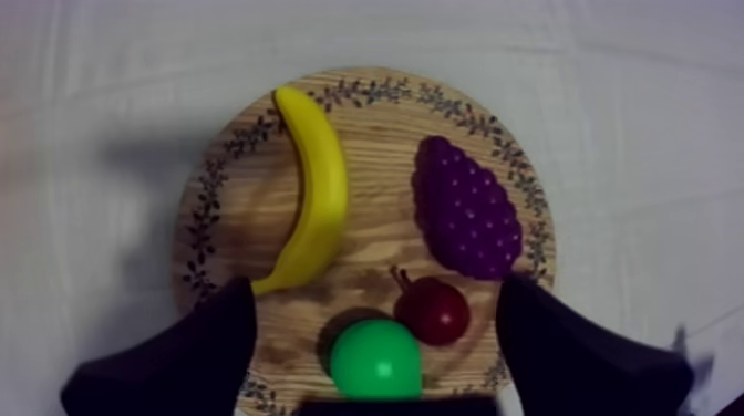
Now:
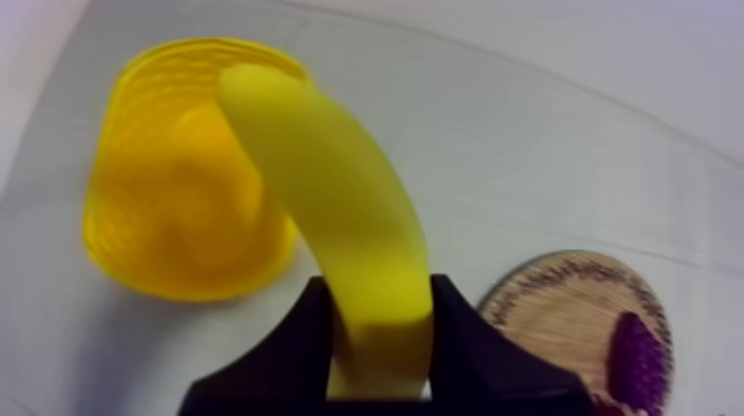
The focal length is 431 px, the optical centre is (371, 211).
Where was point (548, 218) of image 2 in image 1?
[264, 46]
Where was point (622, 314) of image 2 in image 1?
[421, 143]
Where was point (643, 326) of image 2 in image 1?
[455, 154]
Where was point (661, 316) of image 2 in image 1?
[497, 133]
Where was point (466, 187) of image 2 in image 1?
[143, 51]
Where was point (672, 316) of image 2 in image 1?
[523, 129]
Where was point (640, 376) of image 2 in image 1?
[464, 233]
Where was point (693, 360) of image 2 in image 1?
[581, 184]
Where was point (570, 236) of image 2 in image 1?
[305, 58]
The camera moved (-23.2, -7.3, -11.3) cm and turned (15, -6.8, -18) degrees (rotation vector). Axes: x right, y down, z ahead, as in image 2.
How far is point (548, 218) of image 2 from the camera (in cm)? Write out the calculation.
Same point in image 1: (264, 46)
Lens distortion: too large to triangulate
Depth ~ 49.2 cm
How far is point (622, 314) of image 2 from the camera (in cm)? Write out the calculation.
Same point in image 1: (421, 143)
Lens distortion: too large to triangulate
Depth ~ 46.0 cm
